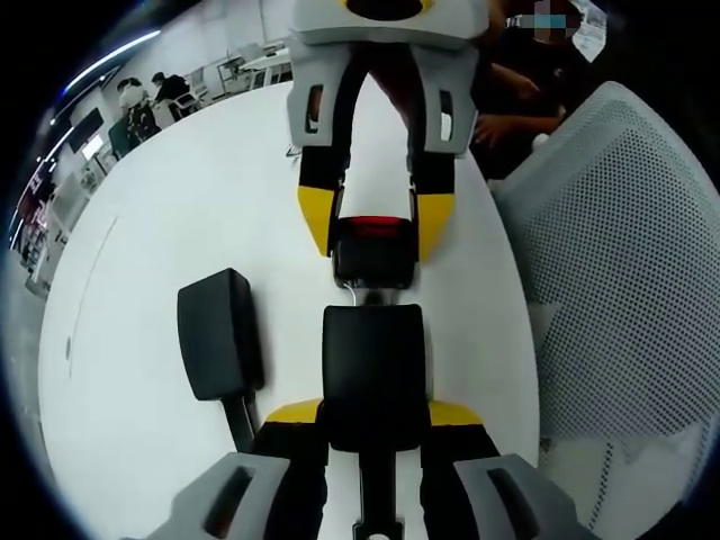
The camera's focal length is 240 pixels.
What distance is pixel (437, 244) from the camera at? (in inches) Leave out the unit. 6.6
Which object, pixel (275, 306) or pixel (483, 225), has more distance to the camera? pixel (483, 225)
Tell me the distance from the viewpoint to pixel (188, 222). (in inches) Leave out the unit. 7.4
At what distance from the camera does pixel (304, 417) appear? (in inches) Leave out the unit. 3.2
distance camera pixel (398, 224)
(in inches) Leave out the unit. 5.5
